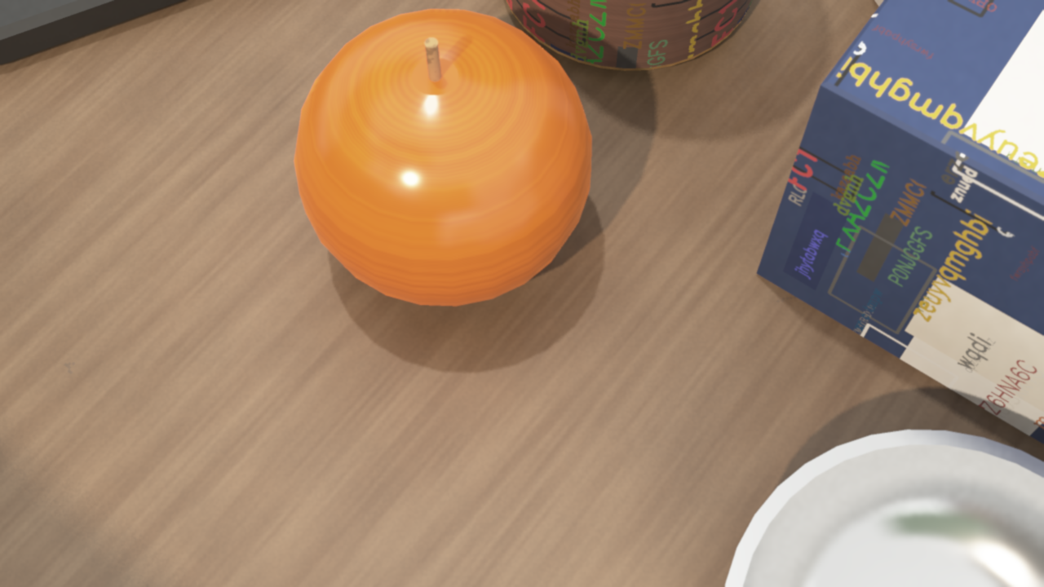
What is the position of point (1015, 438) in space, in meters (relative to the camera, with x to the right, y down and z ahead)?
(0.105, 0.031, 0.264)

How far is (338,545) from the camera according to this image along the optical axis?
255 mm

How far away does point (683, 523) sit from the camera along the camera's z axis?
257 mm

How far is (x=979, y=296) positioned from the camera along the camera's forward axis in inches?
9.34

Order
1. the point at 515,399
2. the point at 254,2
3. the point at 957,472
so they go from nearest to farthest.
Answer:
1. the point at 957,472
2. the point at 515,399
3. the point at 254,2

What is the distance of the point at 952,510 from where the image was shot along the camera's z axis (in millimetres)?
247

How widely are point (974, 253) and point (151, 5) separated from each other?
0.207m

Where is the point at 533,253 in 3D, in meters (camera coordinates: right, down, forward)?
(0.002, -0.008, 0.249)

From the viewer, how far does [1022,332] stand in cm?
23.8

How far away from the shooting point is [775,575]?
23.9 cm

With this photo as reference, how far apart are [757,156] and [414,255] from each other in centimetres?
9.9

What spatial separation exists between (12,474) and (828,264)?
0.177 metres

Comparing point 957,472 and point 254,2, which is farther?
point 254,2

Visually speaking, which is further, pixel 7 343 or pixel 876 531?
pixel 7 343

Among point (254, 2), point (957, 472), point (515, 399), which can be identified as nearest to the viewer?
point (957, 472)

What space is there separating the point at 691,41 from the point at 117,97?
141mm

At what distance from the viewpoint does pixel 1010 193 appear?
210 mm

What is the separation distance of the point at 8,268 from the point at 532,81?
131 mm

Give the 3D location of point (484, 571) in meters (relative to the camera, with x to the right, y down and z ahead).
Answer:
(-0.008, 0.056, 0.252)

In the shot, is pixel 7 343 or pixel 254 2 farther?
pixel 254 2

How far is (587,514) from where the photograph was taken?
25.8 centimetres

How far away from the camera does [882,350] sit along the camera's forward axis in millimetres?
274

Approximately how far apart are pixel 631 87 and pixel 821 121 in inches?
3.42
